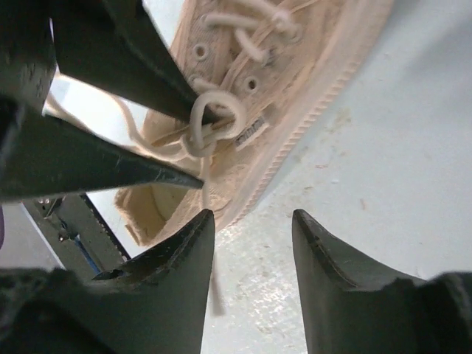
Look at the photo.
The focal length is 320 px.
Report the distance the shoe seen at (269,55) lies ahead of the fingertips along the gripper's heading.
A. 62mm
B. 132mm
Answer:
A
